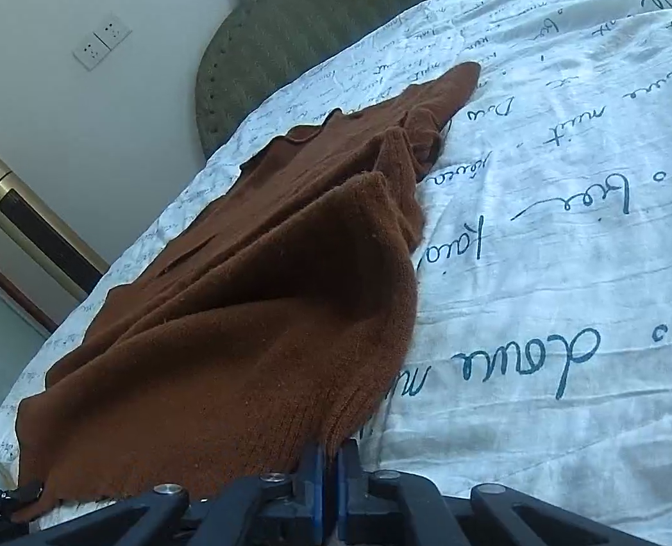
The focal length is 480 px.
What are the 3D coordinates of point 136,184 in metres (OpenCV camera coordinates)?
(-0.596, -0.283, 1.350)

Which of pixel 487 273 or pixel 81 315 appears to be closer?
pixel 487 273

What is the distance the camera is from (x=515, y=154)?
0.709 ft

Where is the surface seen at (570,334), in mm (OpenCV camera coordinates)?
(67, 16, 125)

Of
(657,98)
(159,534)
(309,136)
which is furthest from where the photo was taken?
(309,136)

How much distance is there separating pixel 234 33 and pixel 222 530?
4.656ft

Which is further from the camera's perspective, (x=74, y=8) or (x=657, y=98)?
(x=74, y=8)

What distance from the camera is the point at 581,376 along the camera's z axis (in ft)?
0.370

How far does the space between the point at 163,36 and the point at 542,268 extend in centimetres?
141.9

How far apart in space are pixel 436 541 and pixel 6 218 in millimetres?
1328

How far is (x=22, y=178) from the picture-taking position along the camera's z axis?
123.2 centimetres

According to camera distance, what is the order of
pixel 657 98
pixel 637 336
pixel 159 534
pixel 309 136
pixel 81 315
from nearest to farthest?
pixel 159 534, pixel 637 336, pixel 657 98, pixel 309 136, pixel 81 315

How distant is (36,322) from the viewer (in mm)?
1325

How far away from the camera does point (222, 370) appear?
19.8 centimetres

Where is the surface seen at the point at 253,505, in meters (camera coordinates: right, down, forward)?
(-0.015, 0.041, 0.078)

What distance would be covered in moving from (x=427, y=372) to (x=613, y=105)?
15.7 cm

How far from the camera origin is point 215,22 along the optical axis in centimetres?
126.7

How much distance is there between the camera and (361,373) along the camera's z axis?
0.148m

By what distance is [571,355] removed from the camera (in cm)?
12.0

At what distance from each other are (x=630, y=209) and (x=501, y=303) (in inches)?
2.23

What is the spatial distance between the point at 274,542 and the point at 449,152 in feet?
0.791

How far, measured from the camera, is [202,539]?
6.4 centimetres

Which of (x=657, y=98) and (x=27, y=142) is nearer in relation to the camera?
(x=657, y=98)
